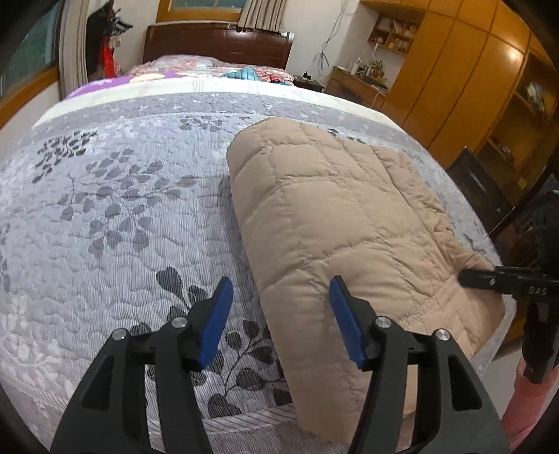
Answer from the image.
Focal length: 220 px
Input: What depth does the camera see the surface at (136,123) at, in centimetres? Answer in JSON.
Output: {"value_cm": 30.0}
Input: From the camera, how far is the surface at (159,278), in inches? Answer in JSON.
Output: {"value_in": 6.5}
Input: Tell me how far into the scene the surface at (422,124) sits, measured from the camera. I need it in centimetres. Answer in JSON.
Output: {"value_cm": 137.3}
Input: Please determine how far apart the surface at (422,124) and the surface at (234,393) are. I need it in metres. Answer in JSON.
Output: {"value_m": 2.031}
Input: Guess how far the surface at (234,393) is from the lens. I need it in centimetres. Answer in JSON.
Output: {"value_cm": 13.1}
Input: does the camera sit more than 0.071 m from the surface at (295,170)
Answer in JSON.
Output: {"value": true}
